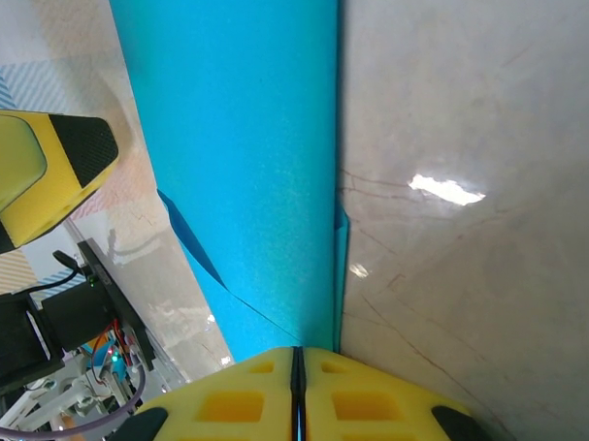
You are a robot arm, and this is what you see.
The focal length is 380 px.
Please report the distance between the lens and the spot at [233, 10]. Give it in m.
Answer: 0.067 metres
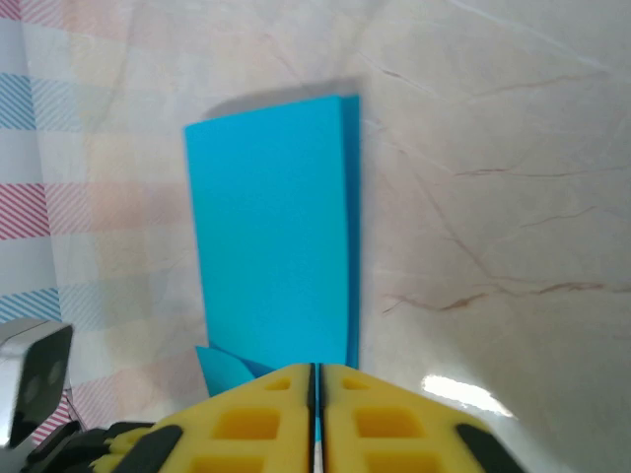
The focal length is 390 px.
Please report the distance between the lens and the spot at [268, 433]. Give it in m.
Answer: 0.071 metres
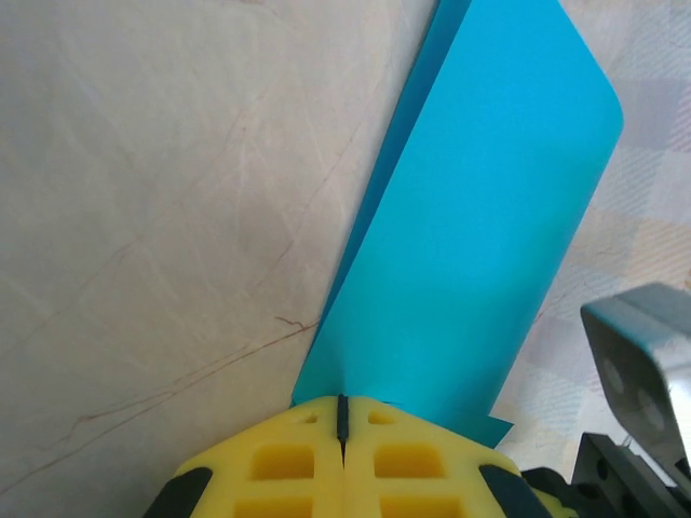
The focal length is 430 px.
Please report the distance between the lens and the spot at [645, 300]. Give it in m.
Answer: 0.114 metres
